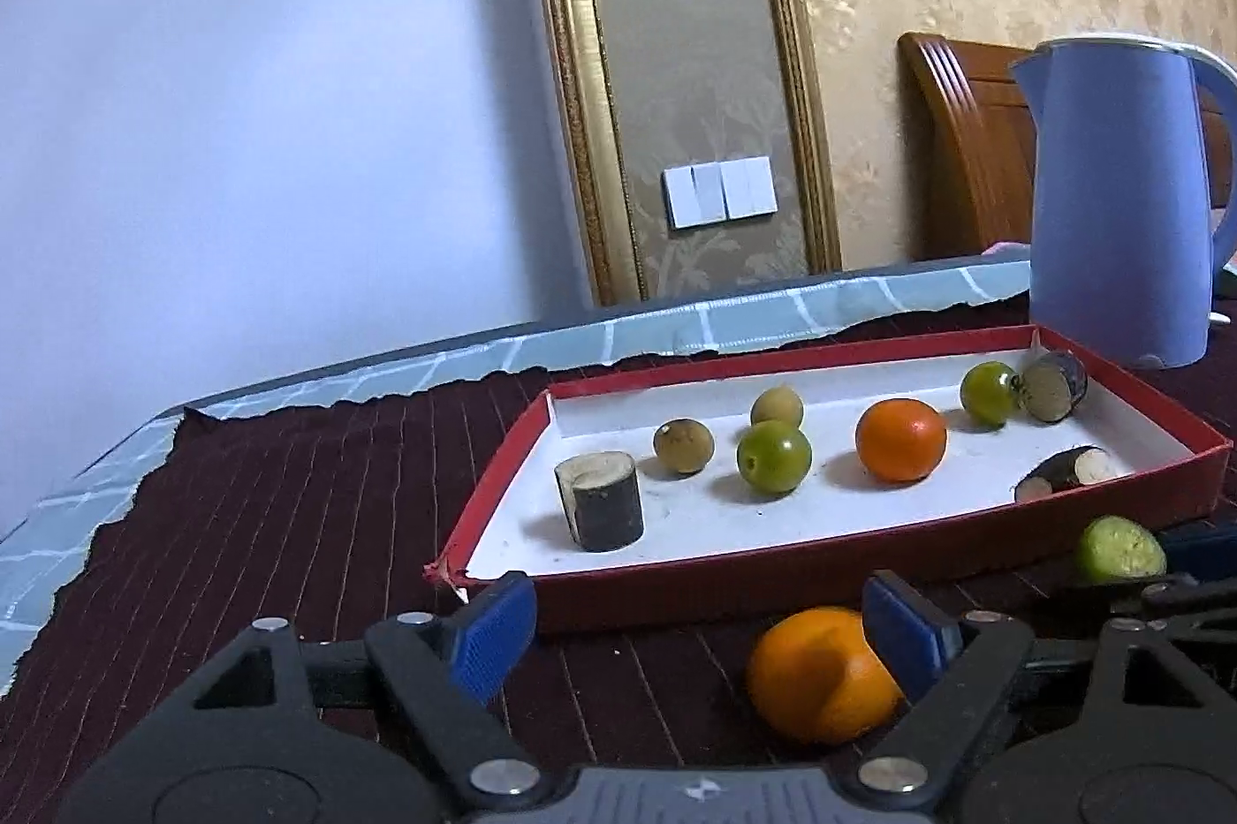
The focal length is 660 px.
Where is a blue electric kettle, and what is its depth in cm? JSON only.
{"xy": [1135, 203], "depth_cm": 35.0}
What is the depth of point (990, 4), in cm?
107.8
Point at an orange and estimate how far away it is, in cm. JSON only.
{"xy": [817, 676], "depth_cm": 16.7}
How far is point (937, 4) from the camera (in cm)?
103.6
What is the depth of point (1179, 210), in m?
0.34
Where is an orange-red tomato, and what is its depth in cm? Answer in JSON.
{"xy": [901, 439], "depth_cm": 28.6}
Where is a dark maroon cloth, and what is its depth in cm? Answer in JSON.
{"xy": [265, 525], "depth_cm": 34.6}
